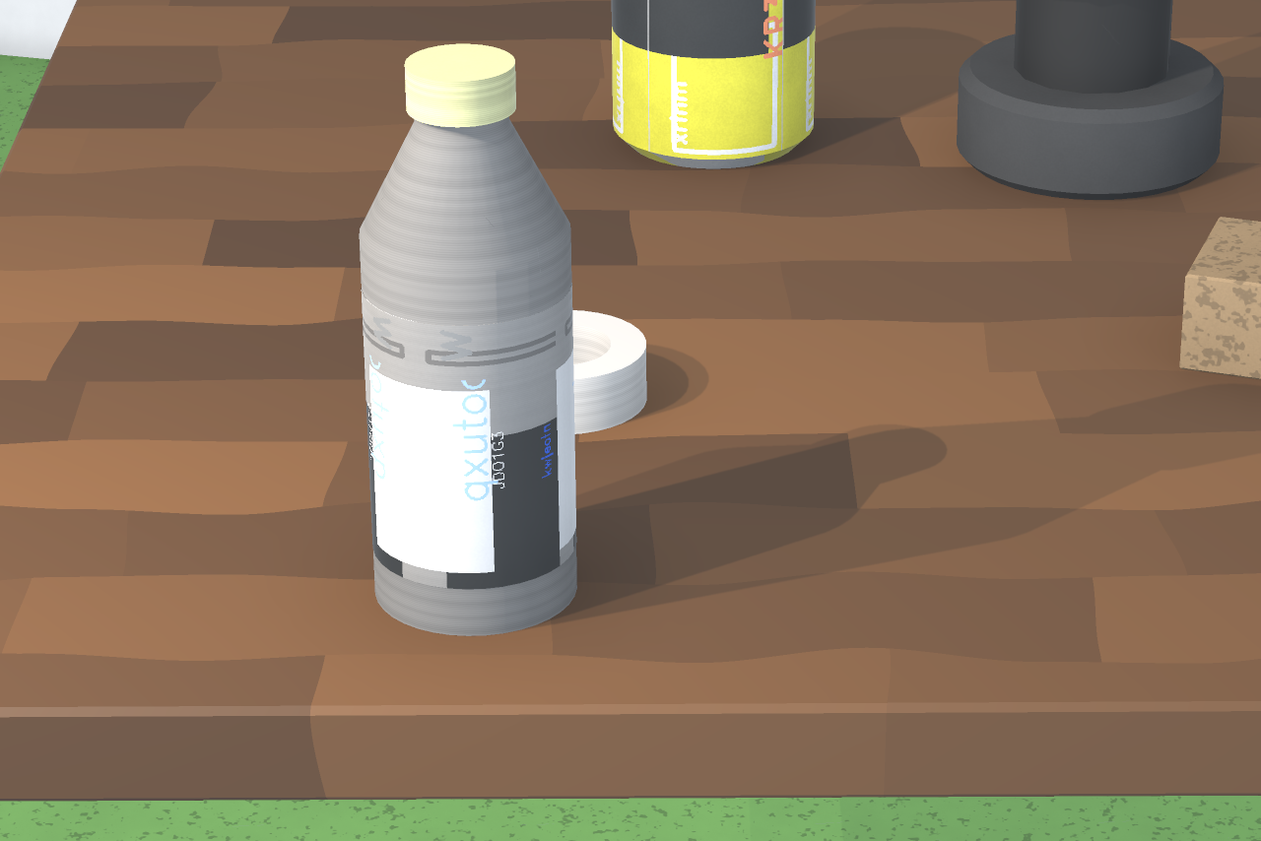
What's the as-the-crow-flies distance from the surface at (592,399) to the bottle at (469,361), in centimetres? No need to be exact. Don't use digits.

Fifteen centimetres

the surface at (639,407) or the surface at (665,94) nearer to camera

The surface at (639,407)

i need the depth for the bottle at (469,361)
(Unit: centimetres) No need to be exact. Don't use digits.

Ninety-eight centimetres

Give the 3D distance separating the surface at (569,382) and the surface at (639,407). (Unit: centimetres) No need to be exact. Don't use digits.

Fourteen centimetres

How far from the camera would you say the surface at (569,382) is, in centimetres? No need to be exact. Don't use digits.

One hundred one centimetres

